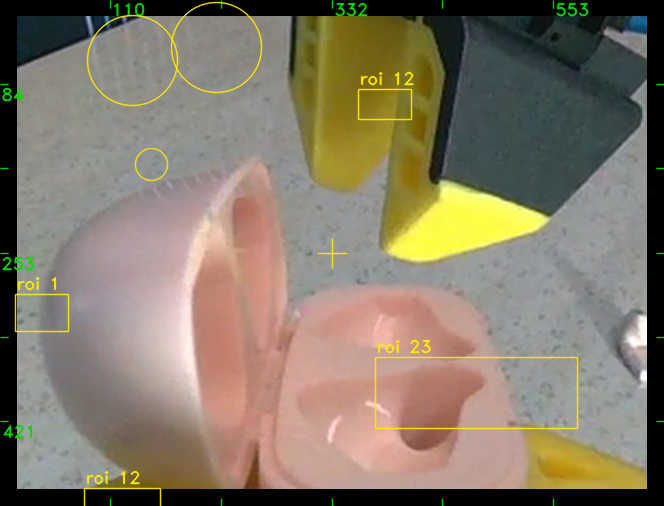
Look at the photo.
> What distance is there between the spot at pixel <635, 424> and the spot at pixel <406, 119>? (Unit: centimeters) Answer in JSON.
{"value_cm": 20.0}
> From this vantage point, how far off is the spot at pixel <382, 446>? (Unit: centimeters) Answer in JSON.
{"value_cm": 7.0}
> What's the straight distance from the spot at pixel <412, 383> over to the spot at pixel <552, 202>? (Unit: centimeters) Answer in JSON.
{"value_cm": 13.6}
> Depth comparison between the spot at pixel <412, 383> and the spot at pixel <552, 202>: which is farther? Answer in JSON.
{"value": "spot at pixel <552, 202>"}
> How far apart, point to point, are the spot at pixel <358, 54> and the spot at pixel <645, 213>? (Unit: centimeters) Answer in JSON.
{"value_cm": 27.3}
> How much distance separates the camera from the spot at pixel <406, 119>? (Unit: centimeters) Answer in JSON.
{"value_cm": 20.0}
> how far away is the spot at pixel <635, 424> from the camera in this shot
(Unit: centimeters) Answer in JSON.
{"value_cm": 33.9}
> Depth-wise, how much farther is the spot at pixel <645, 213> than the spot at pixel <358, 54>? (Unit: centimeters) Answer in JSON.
{"value_cm": 21.4}
